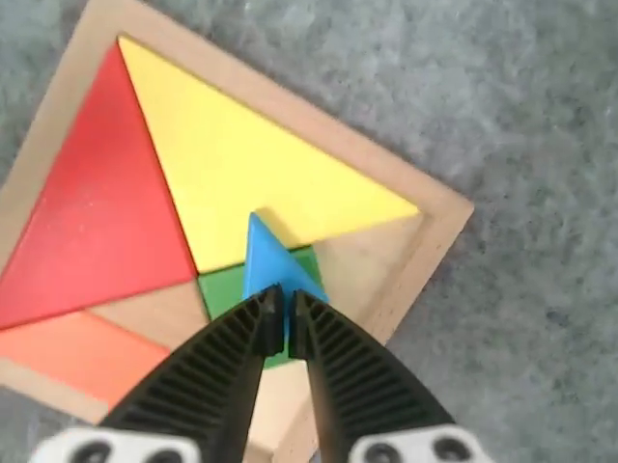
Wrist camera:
Comparing the surface at (204, 275) and the surface at (234, 421), the more distant object is the surface at (204, 275).
Of the pair the surface at (446, 242) and the surface at (171, 395), the one farther out is the surface at (446, 242).
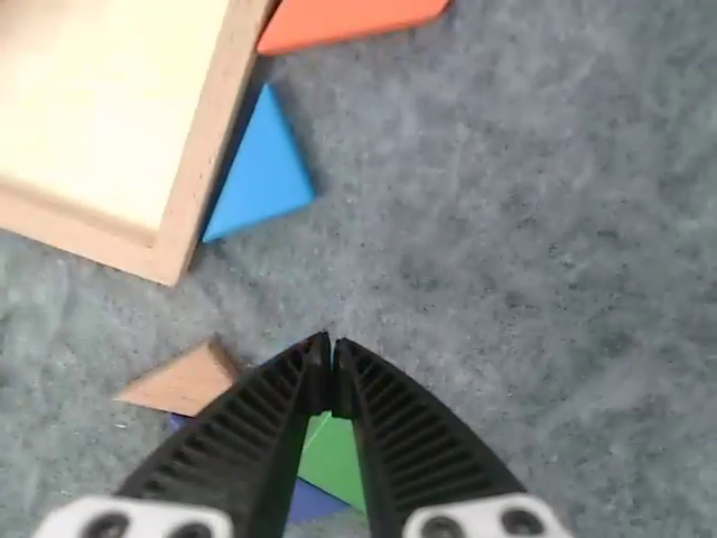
Of the pair the surface at (575, 103) and the surface at (545, 467), the one farther out is the surface at (545, 467).
